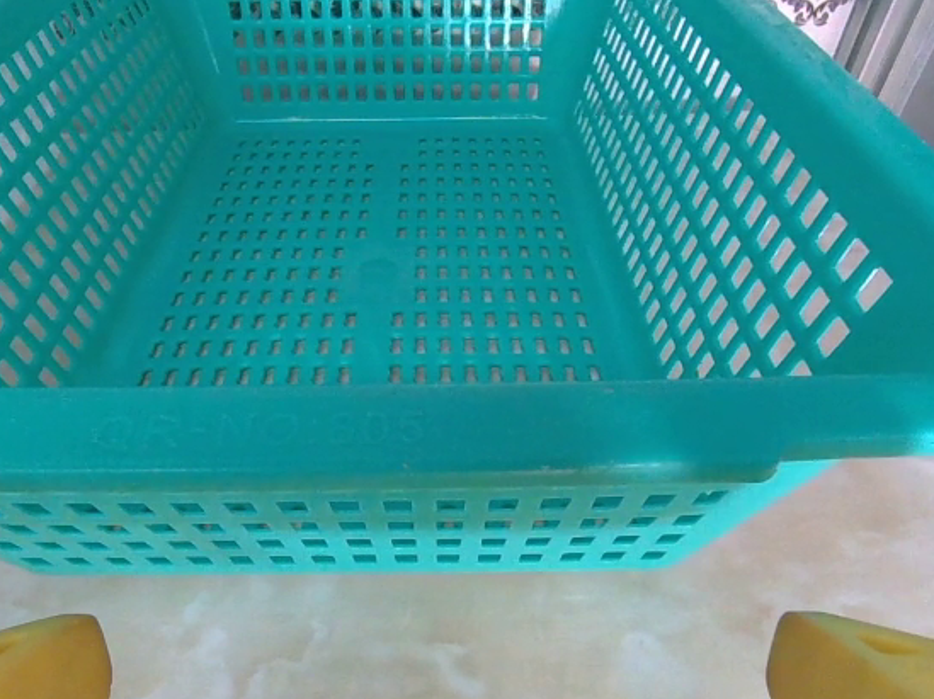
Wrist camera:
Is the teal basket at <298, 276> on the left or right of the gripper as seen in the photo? left
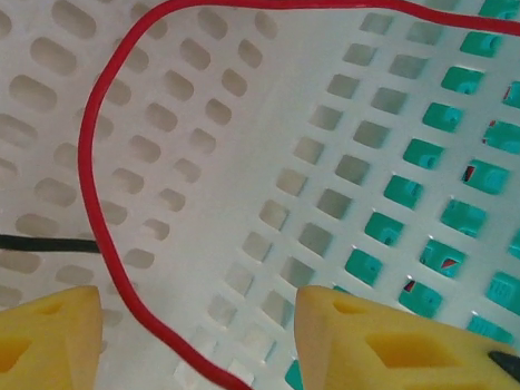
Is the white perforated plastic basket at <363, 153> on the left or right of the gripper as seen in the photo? right
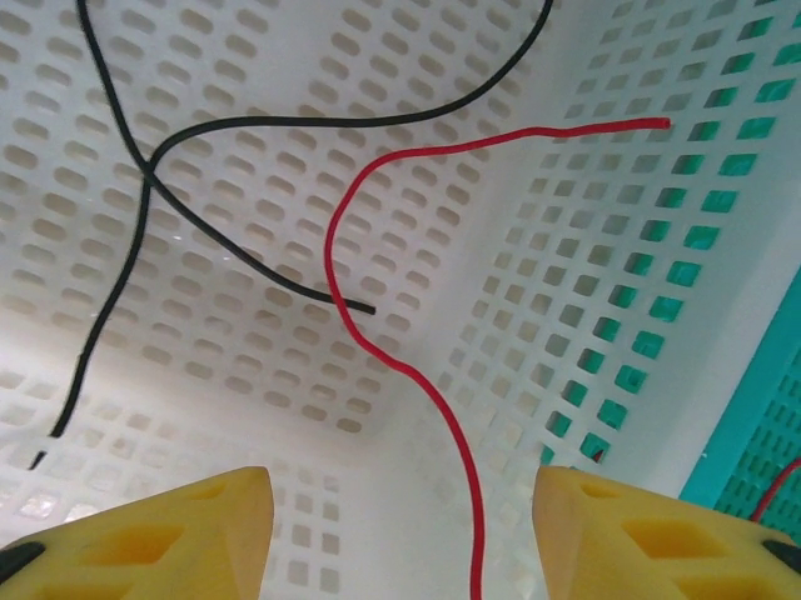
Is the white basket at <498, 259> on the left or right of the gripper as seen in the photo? right
